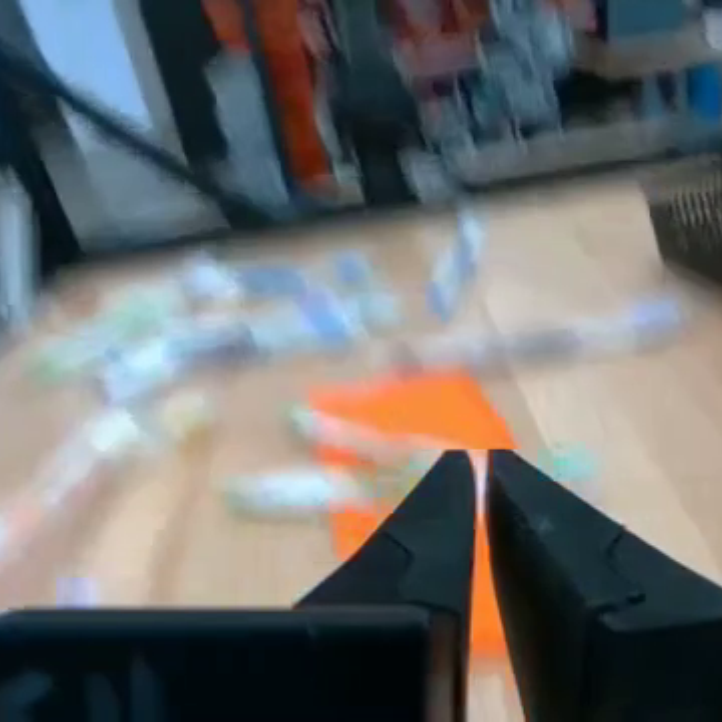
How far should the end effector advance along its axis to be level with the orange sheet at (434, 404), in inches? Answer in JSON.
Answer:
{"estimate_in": 9.6}
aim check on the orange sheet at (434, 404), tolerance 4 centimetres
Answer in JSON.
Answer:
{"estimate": false}
